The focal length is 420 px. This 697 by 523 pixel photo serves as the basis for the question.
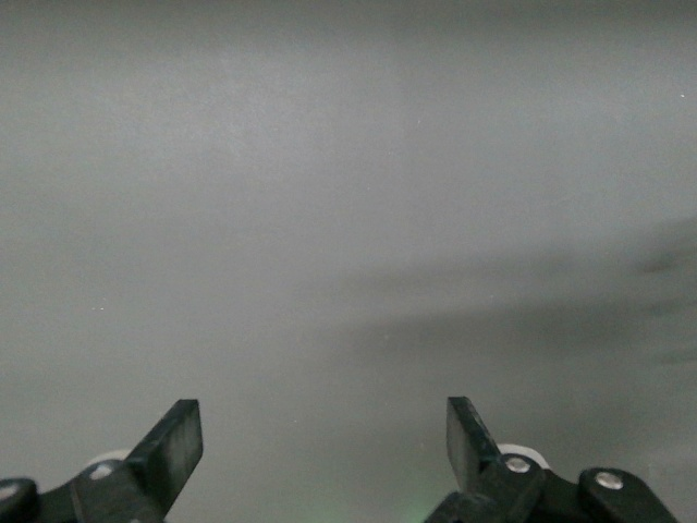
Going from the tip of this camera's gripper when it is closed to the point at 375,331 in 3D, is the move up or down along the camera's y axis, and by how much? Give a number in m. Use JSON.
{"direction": "down", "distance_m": 0.028}

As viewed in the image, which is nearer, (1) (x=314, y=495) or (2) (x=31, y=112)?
(2) (x=31, y=112)

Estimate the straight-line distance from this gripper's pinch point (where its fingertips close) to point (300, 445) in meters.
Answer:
0.49

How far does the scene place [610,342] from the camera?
0.60 metres

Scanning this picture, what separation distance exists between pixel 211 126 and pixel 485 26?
360 mm

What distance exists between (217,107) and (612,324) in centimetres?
61.2

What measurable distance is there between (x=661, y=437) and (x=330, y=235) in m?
0.58

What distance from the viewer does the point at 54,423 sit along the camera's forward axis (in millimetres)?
591

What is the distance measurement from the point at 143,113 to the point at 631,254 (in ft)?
2.20

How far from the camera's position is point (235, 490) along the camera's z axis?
0.62 meters

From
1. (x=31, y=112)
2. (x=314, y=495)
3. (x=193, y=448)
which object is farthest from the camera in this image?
(x=314, y=495)

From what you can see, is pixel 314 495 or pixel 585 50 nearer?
pixel 585 50

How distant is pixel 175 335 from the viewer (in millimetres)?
575

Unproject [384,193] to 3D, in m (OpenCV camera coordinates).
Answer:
(0.043, -0.095, 0.550)

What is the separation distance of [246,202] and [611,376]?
0.57 meters

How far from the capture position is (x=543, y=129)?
1.779 feet

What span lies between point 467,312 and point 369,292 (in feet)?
0.46

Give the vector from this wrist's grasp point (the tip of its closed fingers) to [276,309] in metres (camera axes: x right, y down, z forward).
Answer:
(-0.093, -0.003, 0.410)

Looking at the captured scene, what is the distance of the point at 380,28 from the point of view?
511mm

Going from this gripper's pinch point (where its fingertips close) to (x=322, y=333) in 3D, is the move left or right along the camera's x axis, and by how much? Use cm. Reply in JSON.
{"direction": "left", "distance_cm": 3.0}

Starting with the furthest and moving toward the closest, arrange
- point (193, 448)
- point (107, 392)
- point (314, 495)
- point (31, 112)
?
point (314, 495), point (107, 392), point (31, 112), point (193, 448)

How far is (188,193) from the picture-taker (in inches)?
21.26

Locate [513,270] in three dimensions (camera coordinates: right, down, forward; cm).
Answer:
(22.1, 0.6, 57.6)

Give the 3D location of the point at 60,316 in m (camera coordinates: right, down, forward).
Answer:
(-0.393, 0.068, 0.564)

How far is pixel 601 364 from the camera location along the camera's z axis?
23.94 inches

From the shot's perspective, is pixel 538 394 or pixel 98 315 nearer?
pixel 98 315

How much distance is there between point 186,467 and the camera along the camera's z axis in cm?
13.8
